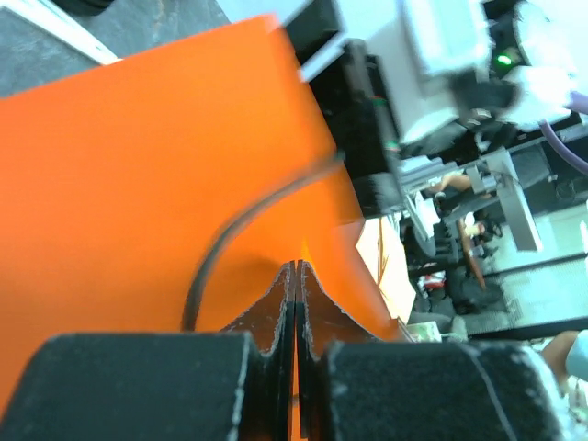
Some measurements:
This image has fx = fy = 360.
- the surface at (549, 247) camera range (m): 4.275
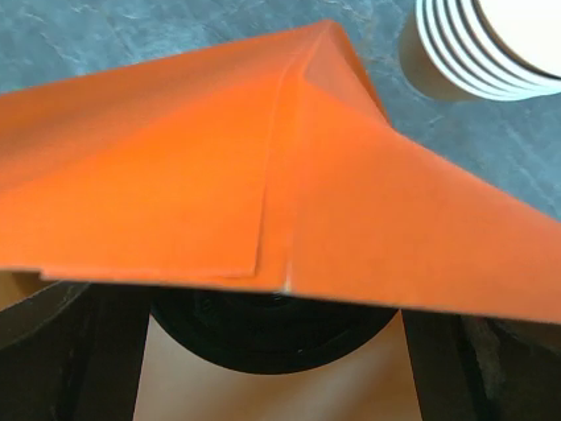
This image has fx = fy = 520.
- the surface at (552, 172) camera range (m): 0.344
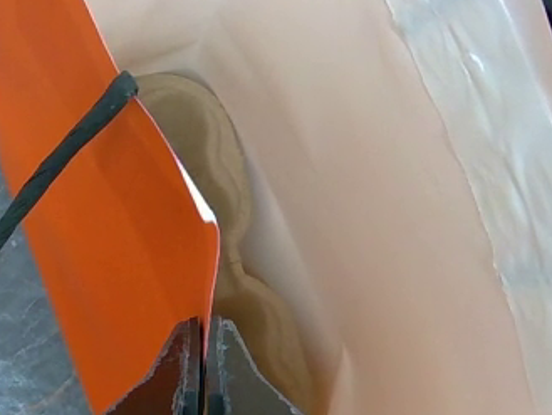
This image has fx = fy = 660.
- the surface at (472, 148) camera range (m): 0.230
